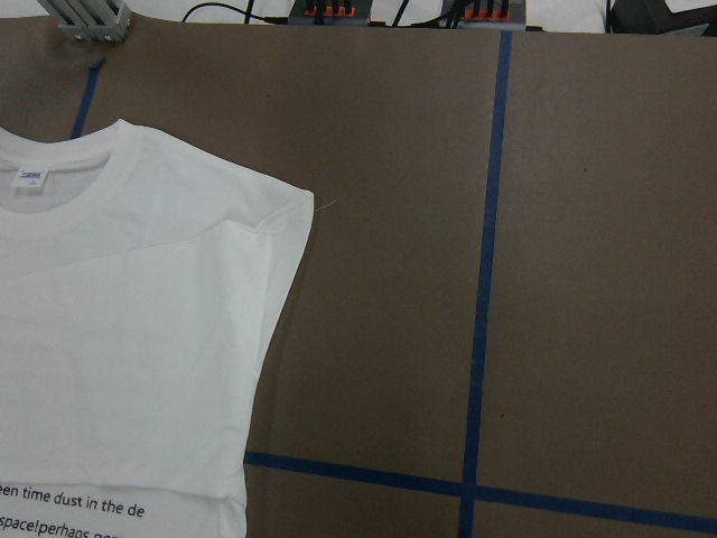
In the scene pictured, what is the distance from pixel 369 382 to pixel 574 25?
0.47 m

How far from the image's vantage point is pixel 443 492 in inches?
15.09

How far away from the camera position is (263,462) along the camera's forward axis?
15.87 inches

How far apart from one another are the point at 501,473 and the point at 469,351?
92 mm

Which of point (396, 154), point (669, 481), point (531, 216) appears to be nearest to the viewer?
point (669, 481)

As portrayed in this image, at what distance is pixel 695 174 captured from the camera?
0.42 metres

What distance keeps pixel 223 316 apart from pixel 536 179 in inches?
11.28

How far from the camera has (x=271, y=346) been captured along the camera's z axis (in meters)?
0.43

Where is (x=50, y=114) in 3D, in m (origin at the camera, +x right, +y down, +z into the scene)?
(-0.307, -0.152, 0.514)

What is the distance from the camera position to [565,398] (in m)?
0.39

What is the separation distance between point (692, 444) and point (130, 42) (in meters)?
0.61

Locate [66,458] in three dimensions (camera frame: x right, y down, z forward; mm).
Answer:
(-237, 155, 417)

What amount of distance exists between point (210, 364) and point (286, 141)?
0.689 ft

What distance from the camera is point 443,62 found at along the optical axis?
0.48 metres

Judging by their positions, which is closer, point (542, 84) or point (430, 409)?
point (430, 409)

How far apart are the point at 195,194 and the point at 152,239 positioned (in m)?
0.06

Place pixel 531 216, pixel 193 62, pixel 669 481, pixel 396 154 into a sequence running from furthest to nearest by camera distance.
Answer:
pixel 193 62 > pixel 396 154 > pixel 531 216 > pixel 669 481

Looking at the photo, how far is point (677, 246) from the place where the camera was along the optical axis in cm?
41.1

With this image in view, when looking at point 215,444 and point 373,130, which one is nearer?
point 215,444

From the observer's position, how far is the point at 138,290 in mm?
452

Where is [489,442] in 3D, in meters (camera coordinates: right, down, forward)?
(0.097, 0.131, 0.389)

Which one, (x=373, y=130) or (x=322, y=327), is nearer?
(x=322, y=327)

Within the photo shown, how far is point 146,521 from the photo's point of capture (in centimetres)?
39.8
